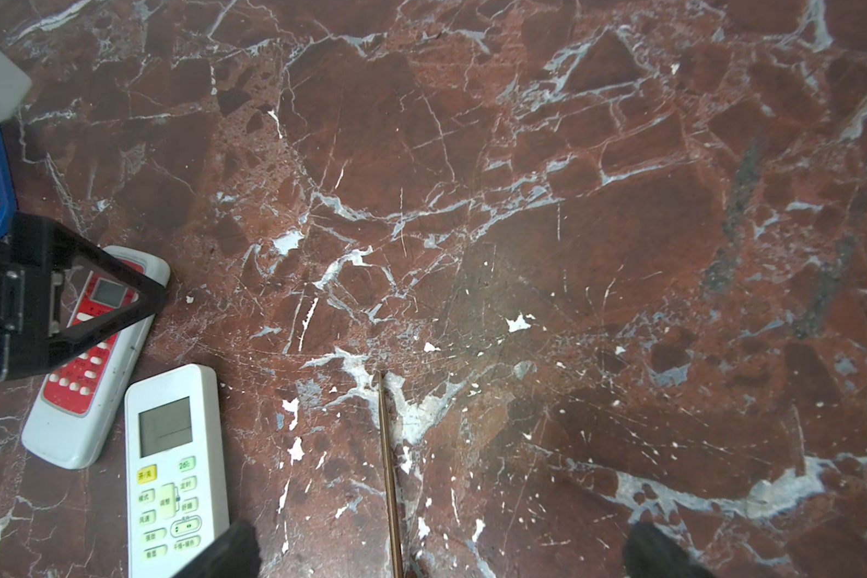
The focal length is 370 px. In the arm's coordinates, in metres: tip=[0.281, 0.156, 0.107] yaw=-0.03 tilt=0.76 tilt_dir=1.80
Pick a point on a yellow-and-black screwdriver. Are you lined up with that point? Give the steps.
Yellow-and-black screwdriver: at (392, 479)
Going straight down, the gripper lands at: (479, 487)
Offset right in the image ~ -0.044 m
Offset up in the image ~ 0.003 m
Image right, in the arm's axes = (cos(yaw), sin(yaw)) = (cos(-0.03), sin(-0.03)) = (1.000, -0.030)
Image up, in the arm's axes = (-sin(yaw), cos(yaw)) = (0.030, 1.000)
Move = offset right * image right + offset up * image up = -0.044 * (1.000, -0.030) + 0.003 * (0.030, 1.000) = (-0.044, 0.004) m
Target = tip + move = (0.281, 0.156) + (-0.044, 0.004) = (0.237, 0.160) m
Distance to move = sqrt((-0.044)**2 + 0.004**2) = 0.044 m
Lined up (within 0.02 m)? 0.044 >= 0.02, so no
